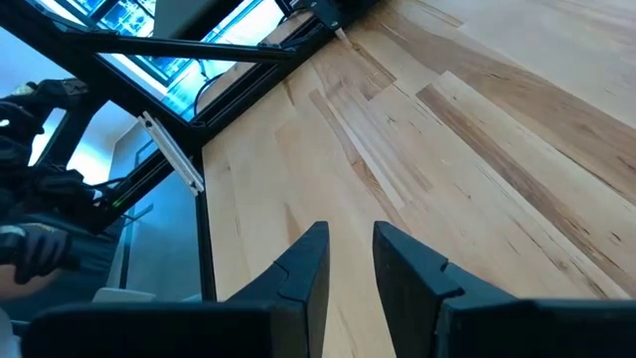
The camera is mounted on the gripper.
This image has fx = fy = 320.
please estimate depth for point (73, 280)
Around 73.1 inches.
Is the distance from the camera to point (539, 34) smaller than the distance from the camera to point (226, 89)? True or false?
True
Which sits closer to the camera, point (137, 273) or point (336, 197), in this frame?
I'd say point (336, 197).
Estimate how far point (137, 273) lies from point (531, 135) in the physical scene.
Straight line: 87.0 inches.
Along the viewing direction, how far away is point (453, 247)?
Point (453, 247) sits about 10.2 inches away.
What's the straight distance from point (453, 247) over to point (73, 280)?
Around 90.7 inches, point to point.
